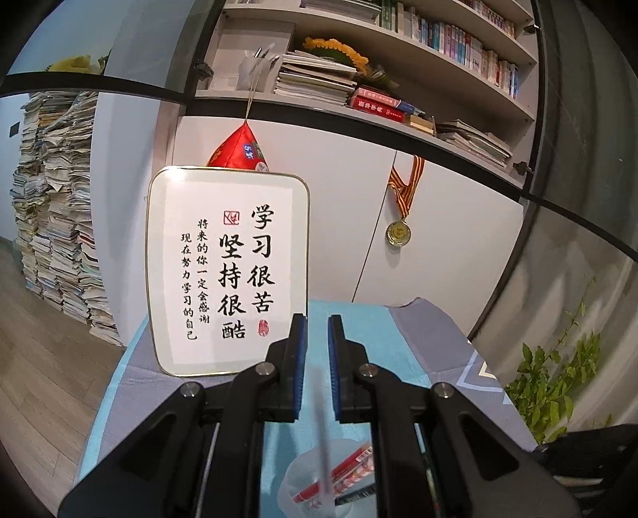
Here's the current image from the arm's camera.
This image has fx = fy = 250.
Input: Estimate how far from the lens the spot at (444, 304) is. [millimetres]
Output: About 732 mm from the camera.
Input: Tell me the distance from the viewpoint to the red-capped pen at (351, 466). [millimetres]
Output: About 124 mm.
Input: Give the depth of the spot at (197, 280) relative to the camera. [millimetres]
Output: The spot at (197, 280) sits about 244 mm away.
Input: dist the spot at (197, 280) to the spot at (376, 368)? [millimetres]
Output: It comes to 228 mm.
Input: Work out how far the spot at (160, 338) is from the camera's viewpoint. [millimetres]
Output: Depth: 224 mm.
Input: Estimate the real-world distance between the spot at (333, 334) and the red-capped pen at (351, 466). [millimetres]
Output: The distance is about 115 mm.
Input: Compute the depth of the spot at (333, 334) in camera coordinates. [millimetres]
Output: The depth is 103 mm.
